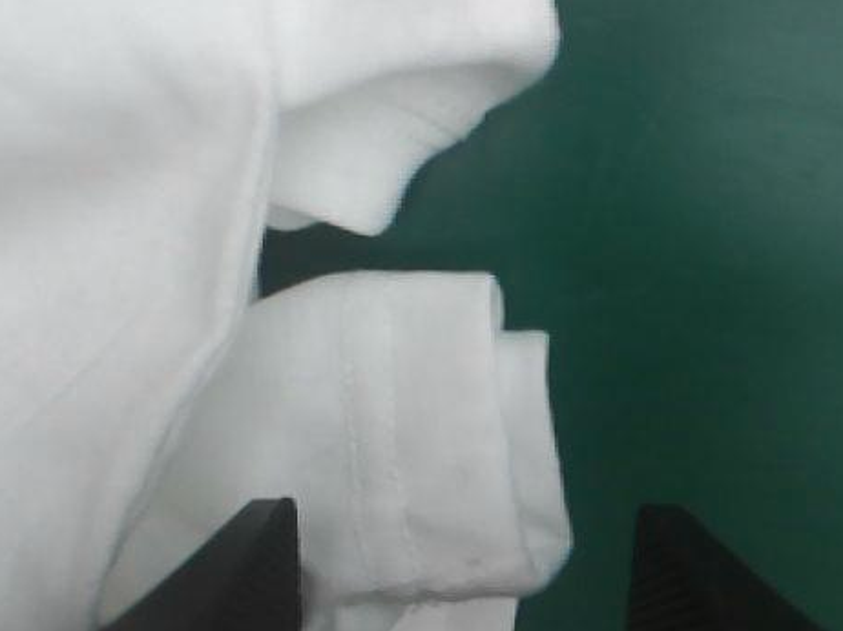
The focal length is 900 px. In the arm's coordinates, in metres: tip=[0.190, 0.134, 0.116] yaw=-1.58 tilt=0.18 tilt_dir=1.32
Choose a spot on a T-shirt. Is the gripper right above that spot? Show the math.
T-shirt: at (420, 464)
Going straight down, the gripper lands at: (475, 526)
Error right in the picture ≈ -0.008 m
Error up in the picture ≈ 0.009 m
Picture right, in the arm's axes = (cos(yaw), sin(yaw)) = (cos(-1.58), sin(-1.58)) = (-0.009, -1.000)
Picture up, in the arm's axes = (-sin(yaw), cos(yaw)) = (1.000, -0.009)
Move = error right × picture right + error up × picture up = -0.008 × (-0.009, -1.000) + 0.009 × (1.000, -0.009) = (0.009, 0.008) m
Goal = tip + move = (0.190, 0.134) + (0.009, 0.008) = (0.199, 0.142) m
Distance to move = √(0.009² + 0.008²) = 0.012 m
Lined up (within 0.02 m)? 0.012 < 0.02, so yes
